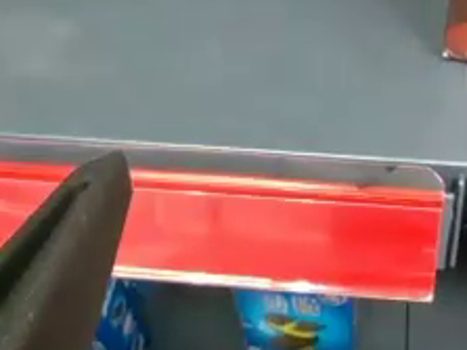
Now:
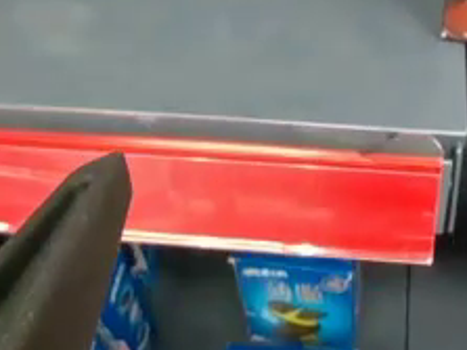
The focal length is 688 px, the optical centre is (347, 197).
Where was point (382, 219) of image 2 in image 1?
[380, 254]
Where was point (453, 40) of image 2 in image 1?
[455, 60]
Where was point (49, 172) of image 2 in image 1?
[25, 205]
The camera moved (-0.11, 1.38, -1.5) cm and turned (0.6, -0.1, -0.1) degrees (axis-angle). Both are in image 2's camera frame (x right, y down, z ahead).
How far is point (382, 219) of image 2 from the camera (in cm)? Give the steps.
Same point in image 1: (380, 254)
Lens distortion: small
With the camera's turn undone = (380, 254) rotated by (-0.6, 0.1, 0.1) degrees = (381, 261)
Shift in y = 261 − 219 = 42 px
Pixels from centre = 261 − 197 = 64 px
Depth = (focal length × move down − pixels from centre × move ahead) / shift = (688 × 1.38 − 64 × (-1.5)) / 42 = (949.44 − (-96)) / 42 = 1045.44 / 42 = 24.9 cm
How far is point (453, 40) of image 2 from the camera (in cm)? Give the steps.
Same point in image 1: (455, 60)
Lens distortion: small
With the camera's turn undone = (455, 60) rotated by (-0.6, 0.1, 0.1) degrees = (456, 68)
Shift in y = 68 − 40 = 28 px
Pixels from centre = 68 − 197 = -129 px
Depth = (focal length × move down − pixels from centre × move ahead) / shift = (688 × 1.38 − (-129) × (-1.5)) / 28 = (949.44 − 193.5) / 28 = 755.94 / 28 = 27.0 cm
